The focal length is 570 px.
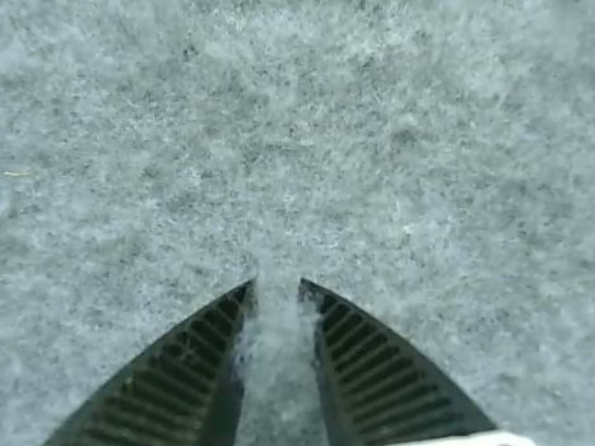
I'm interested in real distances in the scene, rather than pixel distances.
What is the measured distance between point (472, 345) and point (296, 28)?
0.269 ft

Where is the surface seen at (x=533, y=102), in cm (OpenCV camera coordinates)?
(5.2, -2.7, 12.8)

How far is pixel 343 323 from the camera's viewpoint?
11.2cm

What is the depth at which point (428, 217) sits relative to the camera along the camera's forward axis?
12.8 cm

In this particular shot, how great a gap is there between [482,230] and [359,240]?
0.027 meters

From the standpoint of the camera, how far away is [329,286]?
0.130 m

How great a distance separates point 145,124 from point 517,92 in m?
0.085

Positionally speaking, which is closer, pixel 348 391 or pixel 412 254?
pixel 348 391

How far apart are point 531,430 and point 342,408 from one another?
57 mm

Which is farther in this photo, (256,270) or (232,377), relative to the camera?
(256,270)

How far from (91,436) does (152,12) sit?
0.316 feet

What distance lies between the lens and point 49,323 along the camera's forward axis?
135 millimetres

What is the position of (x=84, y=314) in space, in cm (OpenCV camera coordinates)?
(-5.0, 2.1, 13.5)

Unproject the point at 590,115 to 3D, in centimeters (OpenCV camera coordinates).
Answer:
(6.4, -2.4, 12.6)

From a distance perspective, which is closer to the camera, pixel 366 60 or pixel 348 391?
pixel 348 391

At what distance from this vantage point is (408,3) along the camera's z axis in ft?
0.430

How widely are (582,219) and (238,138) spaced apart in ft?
0.257

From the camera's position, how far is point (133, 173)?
0.443ft

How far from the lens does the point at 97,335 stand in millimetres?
134

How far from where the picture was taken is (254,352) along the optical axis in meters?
0.130

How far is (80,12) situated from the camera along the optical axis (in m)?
0.138
